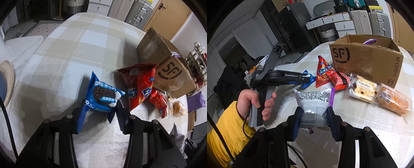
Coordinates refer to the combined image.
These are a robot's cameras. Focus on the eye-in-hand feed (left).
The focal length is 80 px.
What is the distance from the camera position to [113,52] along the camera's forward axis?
0.744 feet

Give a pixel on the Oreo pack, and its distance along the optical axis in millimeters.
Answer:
(103, 95), 112 millimeters

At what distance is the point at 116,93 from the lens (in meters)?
0.12

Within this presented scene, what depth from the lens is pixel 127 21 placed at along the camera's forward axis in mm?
1112

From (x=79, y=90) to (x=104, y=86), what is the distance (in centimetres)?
5.6

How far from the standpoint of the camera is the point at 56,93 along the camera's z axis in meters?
0.14

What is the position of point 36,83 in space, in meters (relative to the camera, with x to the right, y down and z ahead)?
(-0.143, 0.006, 0.131)

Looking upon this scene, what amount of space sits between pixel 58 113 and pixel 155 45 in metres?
0.27

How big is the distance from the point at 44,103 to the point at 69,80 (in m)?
0.07

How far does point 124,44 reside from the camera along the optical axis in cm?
26.6

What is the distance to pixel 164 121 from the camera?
6.49 inches

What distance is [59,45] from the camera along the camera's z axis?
7.62 inches

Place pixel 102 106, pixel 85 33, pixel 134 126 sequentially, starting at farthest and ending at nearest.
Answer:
1. pixel 85 33
2. pixel 102 106
3. pixel 134 126

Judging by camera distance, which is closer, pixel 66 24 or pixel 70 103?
pixel 70 103

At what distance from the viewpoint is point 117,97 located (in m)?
0.12

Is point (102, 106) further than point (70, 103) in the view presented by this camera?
No

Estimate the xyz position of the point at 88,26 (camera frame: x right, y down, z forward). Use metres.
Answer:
(-0.057, -0.232, 0.277)

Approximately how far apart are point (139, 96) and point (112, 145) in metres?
0.11
